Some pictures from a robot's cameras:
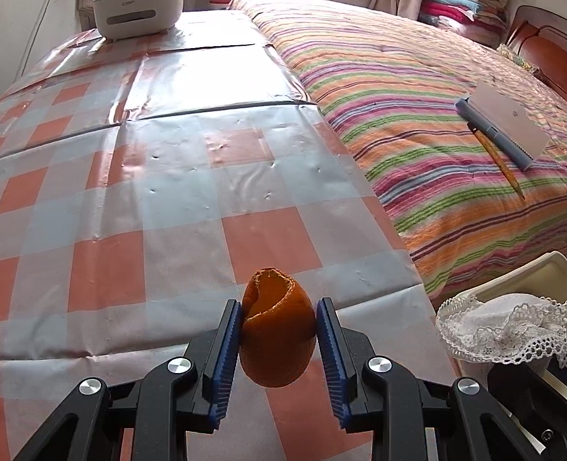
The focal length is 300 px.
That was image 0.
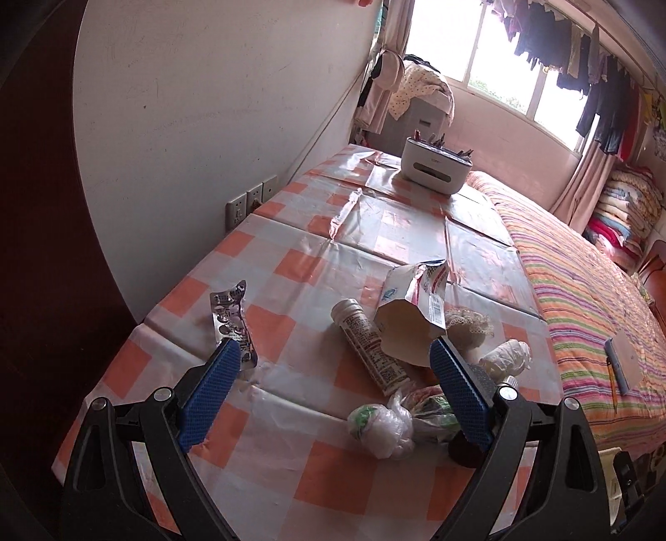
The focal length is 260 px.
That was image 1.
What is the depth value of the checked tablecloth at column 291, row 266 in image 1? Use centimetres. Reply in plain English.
The checked tablecloth at column 291, row 266 in image 1 is at a depth of 33.0 centimetres.
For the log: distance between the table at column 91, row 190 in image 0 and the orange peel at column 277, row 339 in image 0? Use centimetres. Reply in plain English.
The actual distance between the table at column 91, row 190 in image 0 and the orange peel at column 277, row 339 in image 0 is close to 20.6 centimetres.
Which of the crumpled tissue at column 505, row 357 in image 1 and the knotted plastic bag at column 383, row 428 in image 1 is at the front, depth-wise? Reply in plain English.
Of the two, the crumpled tissue at column 505, row 357 in image 1 and the knotted plastic bag at column 383, row 428 in image 1, the one nearest the camera is the knotted plastic bag.
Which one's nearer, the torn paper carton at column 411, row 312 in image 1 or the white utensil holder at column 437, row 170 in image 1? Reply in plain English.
The torn paper carton at column 411, row 312 in image 1 and the white utensil holder at column 437, row 170 in image 1 differ in depth, and the closer of them is the torn paper carton.
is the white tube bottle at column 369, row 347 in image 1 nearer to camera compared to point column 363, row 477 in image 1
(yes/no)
no
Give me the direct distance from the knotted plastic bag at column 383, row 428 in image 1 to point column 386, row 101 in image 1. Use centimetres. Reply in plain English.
The actual distance between the knotted plastic bag at column 383, row 428 in image 1 and point column 386, row 101 in image 1 is close to 175.8 centimetres.
